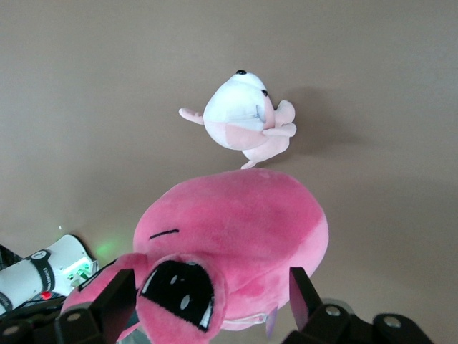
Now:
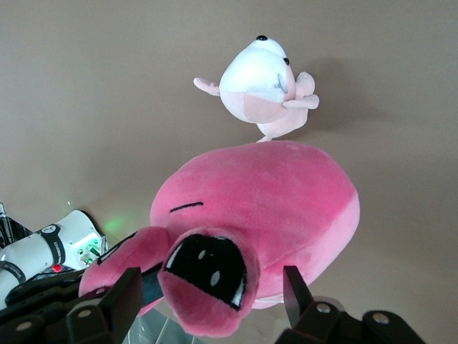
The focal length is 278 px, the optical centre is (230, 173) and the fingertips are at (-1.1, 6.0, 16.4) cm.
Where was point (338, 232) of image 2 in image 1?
[306, 255]
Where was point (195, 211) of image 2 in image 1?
[171, 237]
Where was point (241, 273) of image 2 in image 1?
[209, 296]
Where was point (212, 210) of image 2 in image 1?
[186, 237]
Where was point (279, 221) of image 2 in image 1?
[248, 246]
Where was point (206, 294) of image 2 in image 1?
[176, 317]
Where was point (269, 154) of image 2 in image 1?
[241, 183]
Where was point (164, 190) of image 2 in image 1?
[146, 217]
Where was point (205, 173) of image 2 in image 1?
[182, 202]
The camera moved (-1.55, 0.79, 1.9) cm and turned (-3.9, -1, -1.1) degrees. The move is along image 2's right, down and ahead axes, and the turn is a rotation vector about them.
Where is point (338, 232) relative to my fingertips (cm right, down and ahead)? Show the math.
In image 1: (306, 255)
Lens distortion: small
With the camera's turn undone = (306, 255) rotated by (3.9, 1, 1.1) degrees = (308, 237)
Parallax in x = 308 - 338 = -30 px
Pixels from centre = 308 - 230 = 78 px
Depth = (focal length · move right - pixels from centre · move ahead) / parallax = (278 · (-1.55) - 78 · 1.9) / (-30) = (-430.9 - 148.2) / (-30) = -579.1 / (-30) = 19.3 cm
Right of the camera = (x - centre x) · depth / focal length = (338 - 230) · 19.3 / 278 = 7.5 cm
Down from the camera = (y - centre y) · depth / focal length = (232 - 173) · 19.3 / 278 = 4.1 cm
From the fingertips = (right, down, depth) - fingertips = (7.5, 4.1, 19.3) - (-1.1, 6.0, 16.4) = (8.6, -1.9, 2.9) cm
Between the fingers? no
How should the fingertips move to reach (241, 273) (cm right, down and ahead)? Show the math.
In image 1: (209, 296)
Lens distortion: small
With the camera's turn undone = (209, 296) rotated by (3.9, 1, 1.1) degrees = (212, 274)
Parallax in x = 212 - 241 = -29 px
Pixels from centre = 212 - 230 = -18 px
Depth = (focal length · move right - pixels from centre · move ahead) / parallax = (278 · (-1.55) - (-18) · 1.9) / (-29) = (-430.9 - (-34.2)) / (-29) = -396.7 / (-29) = 13.7 cm
Right of the camera = (x - centre x) · depth / focal length = (241 - 230) · 13.7 / 278 = 0.5 cm
Down from the camera = (y - centre y) · depth / focal length = (273 - 173) · 13.7 / 278 = 4.9 cm
From the fingertips = (right, down, depth) - fingertips = (0.5, 4.9, 13.7) - (-1.1, 6.0, 16.4) = (1.6, -1.1, -2.7) cm
Between the fingers? maybe
